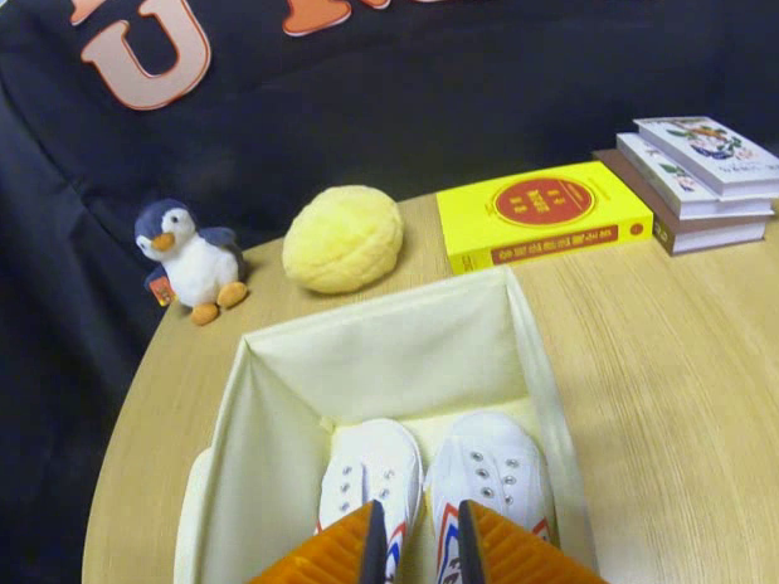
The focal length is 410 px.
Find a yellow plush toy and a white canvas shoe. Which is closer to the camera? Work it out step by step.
Yellow plush toy: pixel (344, 238), depth ~ 46.5 cm
White canvas shoe: pixel (472, 452), depth ~ 28.8 cm
Depths: 28.8 < 46.5
Closer to the camera: white canvas shoe
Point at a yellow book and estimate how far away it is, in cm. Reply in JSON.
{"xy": [556, 209], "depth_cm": 47.8}
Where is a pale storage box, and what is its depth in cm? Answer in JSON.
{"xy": [428, 354], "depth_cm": 29.3}
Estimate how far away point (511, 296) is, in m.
0.230
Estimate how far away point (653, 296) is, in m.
0.387
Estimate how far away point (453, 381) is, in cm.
31.9
